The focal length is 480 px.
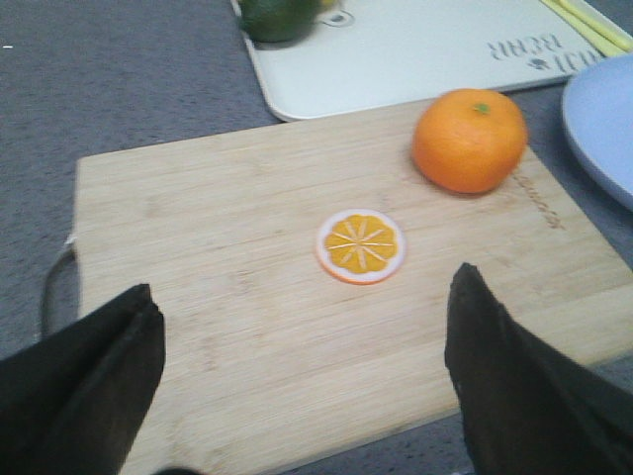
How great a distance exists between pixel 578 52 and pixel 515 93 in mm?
101

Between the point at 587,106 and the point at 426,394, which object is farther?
the point at 587,106

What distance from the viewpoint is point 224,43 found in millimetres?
488

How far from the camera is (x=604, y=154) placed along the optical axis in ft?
1.248

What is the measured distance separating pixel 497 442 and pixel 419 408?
171mm

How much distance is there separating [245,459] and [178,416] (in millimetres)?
40

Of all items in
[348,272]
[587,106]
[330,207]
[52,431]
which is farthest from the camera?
[587,106]

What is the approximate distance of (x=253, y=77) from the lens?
1.482 ft

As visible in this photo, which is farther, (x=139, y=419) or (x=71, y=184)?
(x=71, y=184)

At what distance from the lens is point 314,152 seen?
369 mm

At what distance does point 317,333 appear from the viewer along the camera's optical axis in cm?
27.3

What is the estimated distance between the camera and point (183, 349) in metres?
0.264

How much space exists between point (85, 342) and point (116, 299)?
1.6cm

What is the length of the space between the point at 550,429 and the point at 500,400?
0.014 metres

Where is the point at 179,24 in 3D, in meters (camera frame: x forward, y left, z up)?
(0.509, 0.144, 0.199)

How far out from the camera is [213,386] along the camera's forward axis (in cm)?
25.2

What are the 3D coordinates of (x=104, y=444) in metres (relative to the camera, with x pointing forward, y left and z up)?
(0.085, 0.037, -0.040)

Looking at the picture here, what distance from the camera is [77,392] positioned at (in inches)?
3.05

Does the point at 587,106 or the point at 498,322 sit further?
the point at 587,106

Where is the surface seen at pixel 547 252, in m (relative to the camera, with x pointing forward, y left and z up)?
(0.317, -0.149, -0.024)

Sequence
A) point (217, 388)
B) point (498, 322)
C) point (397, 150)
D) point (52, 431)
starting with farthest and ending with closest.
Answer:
point (397, 150) → point (217, 388) → point (498, 322) → point (52, 431)

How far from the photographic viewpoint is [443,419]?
25.7 centimetres
